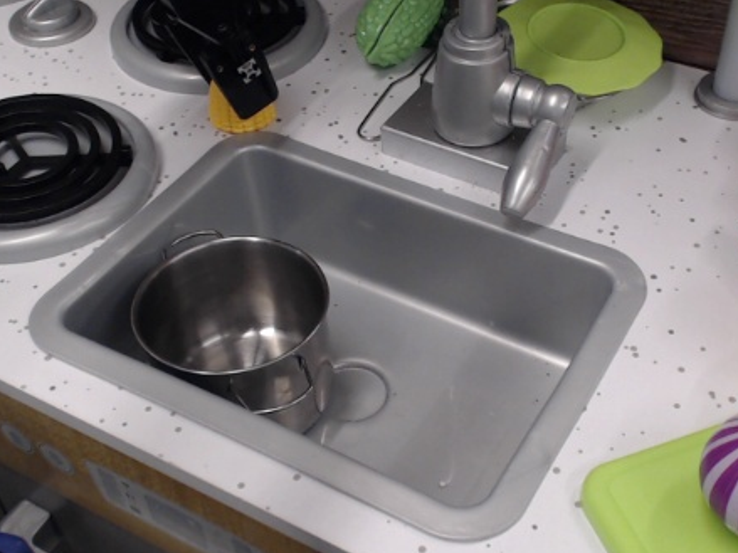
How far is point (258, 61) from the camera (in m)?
0.539
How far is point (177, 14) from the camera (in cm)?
52.9
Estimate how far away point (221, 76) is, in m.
0.532
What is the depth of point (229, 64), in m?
0.531
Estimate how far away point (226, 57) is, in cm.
52.8
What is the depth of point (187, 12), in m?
0.527
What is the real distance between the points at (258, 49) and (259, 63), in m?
0.008
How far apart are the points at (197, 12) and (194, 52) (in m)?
0.062
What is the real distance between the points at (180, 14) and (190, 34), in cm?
5.0
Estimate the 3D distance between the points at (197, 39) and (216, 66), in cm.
6.3
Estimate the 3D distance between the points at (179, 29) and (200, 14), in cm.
5.4
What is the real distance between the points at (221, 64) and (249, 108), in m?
0.040
